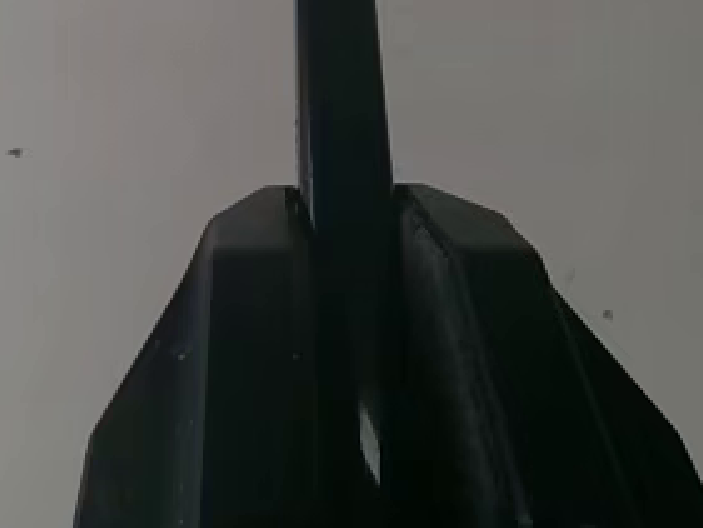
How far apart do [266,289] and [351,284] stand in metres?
0.016

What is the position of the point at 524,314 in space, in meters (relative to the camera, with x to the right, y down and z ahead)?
(0.012, 0.003, 0.072)

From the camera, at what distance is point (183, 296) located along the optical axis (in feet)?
0.248

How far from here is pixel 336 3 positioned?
104 mm

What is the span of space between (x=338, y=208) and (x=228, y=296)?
0.073 ft

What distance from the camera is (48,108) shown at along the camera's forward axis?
0.203m

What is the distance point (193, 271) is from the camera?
0.252 ft

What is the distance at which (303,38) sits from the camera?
10.2 cm

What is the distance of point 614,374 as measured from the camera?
0.071 m

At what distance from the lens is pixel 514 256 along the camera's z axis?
7.6 cm

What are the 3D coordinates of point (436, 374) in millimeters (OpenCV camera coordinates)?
(6, 8, 75)

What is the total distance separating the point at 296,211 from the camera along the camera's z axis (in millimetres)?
89

